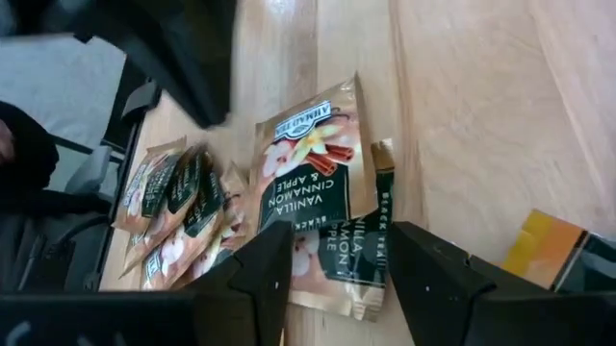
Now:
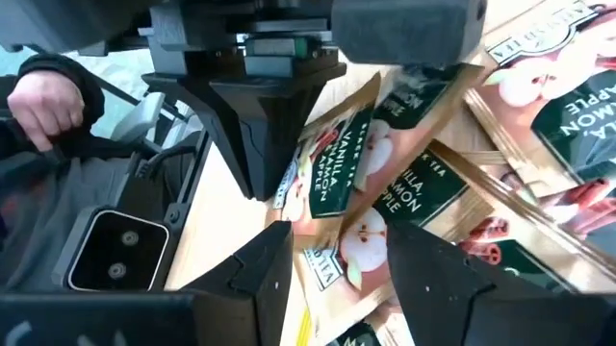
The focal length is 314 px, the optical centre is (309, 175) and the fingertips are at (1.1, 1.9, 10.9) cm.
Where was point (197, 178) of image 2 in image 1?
[109, 246]
